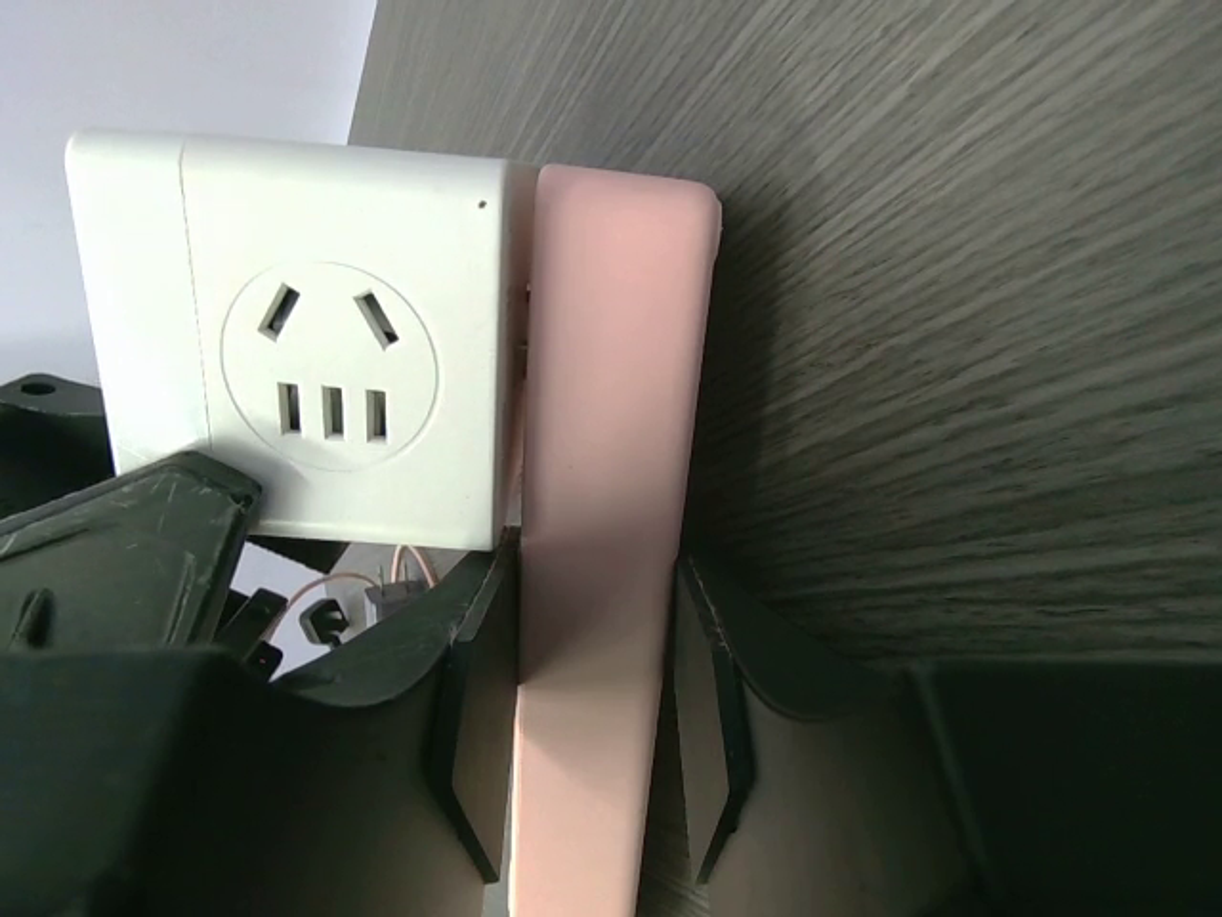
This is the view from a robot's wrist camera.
(1) Assuming the axes x right, y down, z forward, what is the location of the white cube adapter in centimetres relative to the camera?
Solution: (-4.1, -2.0, 10.1)
(2) What is the position of the pink socket strip expressed in the camera frame? Axes: x right, y down, z forward. Answer in centimetres.
Solution: (0.2, -3.1, 10.7)
